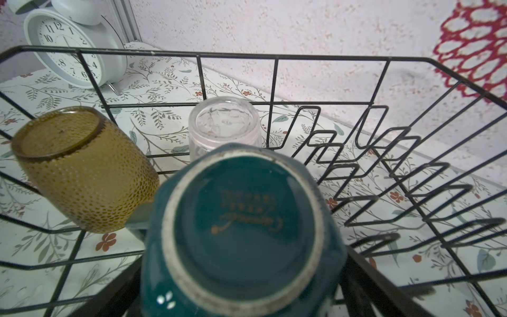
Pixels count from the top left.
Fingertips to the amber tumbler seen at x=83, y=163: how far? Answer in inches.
approx. 4.9 inches
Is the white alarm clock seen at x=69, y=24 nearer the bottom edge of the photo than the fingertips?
no
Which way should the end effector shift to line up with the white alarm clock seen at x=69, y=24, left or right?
left
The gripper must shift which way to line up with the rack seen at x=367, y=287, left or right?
right
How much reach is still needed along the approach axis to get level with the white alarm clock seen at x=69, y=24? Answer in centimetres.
approx. 23.0 centimetres
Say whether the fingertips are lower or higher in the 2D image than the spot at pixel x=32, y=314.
higher
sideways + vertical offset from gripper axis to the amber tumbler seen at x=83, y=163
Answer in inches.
left by 4.5 inches, up by 1.2 inches
